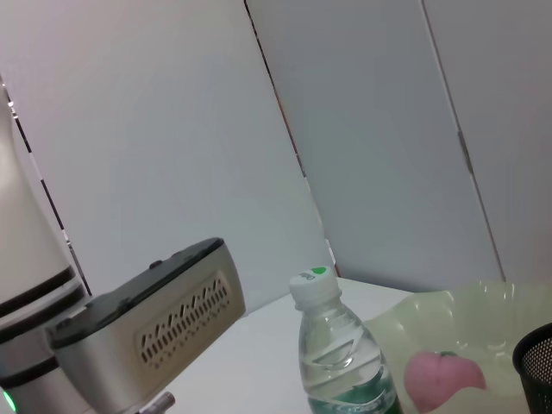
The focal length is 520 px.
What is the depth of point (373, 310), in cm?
73.6
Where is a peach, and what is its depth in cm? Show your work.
Location: (442, 373)
Opposite edges: (406, 389), (474, 362)
Size in the image = √((474 − 406)² + (389 − 362)²) = 73 px
True size ≈ 6.2 cm
Distance = focal length × true size ÷ size in the image = 520 × 6.2 ÷ 73 = 44.2 cm
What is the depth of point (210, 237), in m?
0.876
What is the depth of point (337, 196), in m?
0.857
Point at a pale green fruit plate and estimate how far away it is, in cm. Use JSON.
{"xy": [483, 315], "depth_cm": 54.0}
